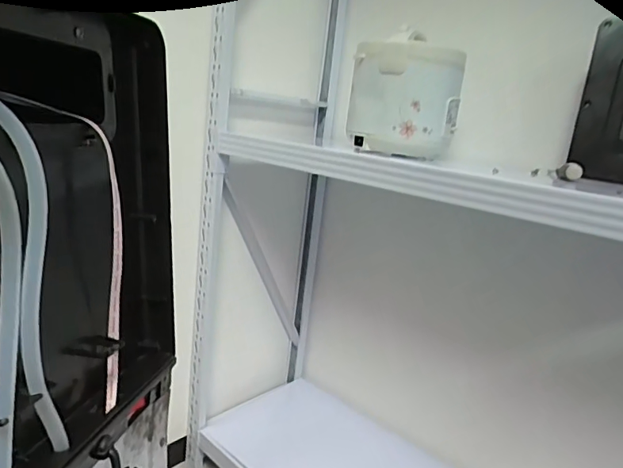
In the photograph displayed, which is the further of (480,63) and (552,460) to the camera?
(480,63)

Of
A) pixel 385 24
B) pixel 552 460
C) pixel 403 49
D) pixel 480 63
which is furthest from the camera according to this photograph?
pixel 385 24

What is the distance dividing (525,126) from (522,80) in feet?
0.375

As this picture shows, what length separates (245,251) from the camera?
1362 millimetres

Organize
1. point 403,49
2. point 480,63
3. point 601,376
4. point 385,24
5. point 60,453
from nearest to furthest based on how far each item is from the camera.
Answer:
1. point 60,453
2. point 403,49
3. point 601,376
4. point 480,63
5. point 385,24

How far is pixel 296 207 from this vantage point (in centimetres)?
151.2

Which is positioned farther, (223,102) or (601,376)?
(223,102)

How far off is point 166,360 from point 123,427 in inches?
3.17

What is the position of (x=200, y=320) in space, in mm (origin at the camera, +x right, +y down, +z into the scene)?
(-288, 224, 1248)

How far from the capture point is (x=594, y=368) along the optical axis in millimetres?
995

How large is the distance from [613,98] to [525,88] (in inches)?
8.10

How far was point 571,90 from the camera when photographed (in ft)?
3.173

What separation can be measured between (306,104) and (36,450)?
1257mm

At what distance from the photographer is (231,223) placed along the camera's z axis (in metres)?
1.281

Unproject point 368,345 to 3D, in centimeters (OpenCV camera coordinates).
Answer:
(17.8, 35.0, 152.0)

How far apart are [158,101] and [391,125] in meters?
0.579

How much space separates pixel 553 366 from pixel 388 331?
0.494 m

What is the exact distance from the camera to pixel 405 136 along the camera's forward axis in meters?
0.913

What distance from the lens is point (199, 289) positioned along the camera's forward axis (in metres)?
1.240

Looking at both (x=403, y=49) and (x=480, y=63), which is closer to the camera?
(x=403, y=49)

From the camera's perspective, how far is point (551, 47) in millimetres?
1042

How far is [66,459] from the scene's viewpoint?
31.1cm

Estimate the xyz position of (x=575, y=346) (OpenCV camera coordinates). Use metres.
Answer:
(0.543, 0.231, 0.995)
